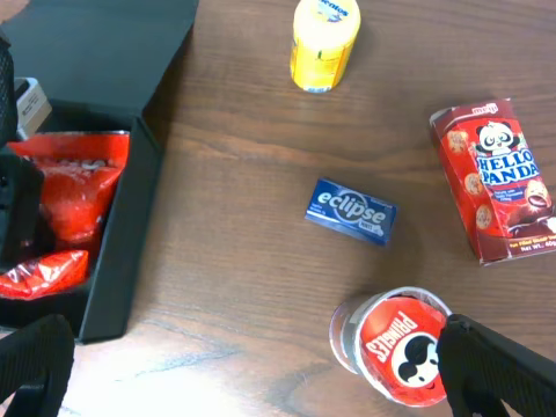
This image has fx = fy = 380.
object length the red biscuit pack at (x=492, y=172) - 14.0 cm.
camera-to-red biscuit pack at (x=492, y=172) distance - 32.5 cm.
